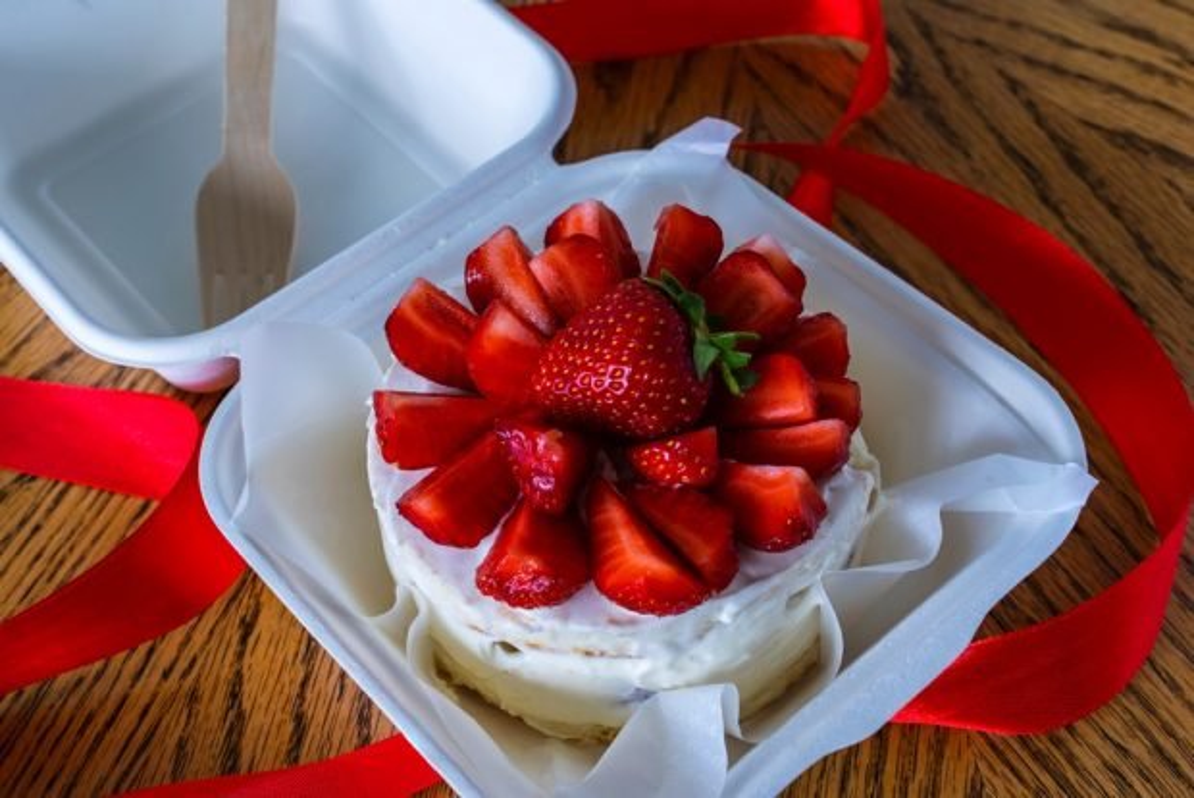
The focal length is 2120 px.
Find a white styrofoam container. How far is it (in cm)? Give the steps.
Pixel: (902, 430)
Endpoints: (208, 492), (1079, 453)
Apparent size = sqrt((1079 - 208)**2 + (492 - 453)**2) = 872 px
Actual size ~ 19.4 cm
Depth = focal length * actual size / apparent size = 2120 * 19.4 / 872 = 47.2 cm
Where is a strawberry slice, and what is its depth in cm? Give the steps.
Pixel: (636, 559)
Endpoints: (588, 498), (678, 611)
Apparent size = sqrt((678 - 588)**2 + (611 - 498)**2) = 144 px
Actual size ~ 2.9 cm
Depth = focal length * actual size / apparent size = 2120 * 2.9 / 144 = 42.7 cm
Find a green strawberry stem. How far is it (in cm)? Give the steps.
Pixel: (709, 340)
Endpoints: (661, 276), (750, 388)
Apparent size = sqrt((750 - 661)**2 + (388 - 276)**2) = 143 px
Actual size ~ 2.9 cm
Depth = focal length * actual size / apparent size = 2120 * 2.9 / 143 = 43.0 cm
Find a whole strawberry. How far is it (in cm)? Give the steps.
Pixel: (634, 361)
Endpoints: (532, 392), (740, 334)
Apparent size = sqrt((740 - 532)**2 + (392 - 334)**2) = 216 px
Actual size ~ 4.3 cm
Depth = focal length * actual size / apparent size = 2120 * 4.3 / 216 = 42.2 cm
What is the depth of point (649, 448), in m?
0.43
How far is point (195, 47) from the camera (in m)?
0.63
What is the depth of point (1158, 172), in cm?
58.5
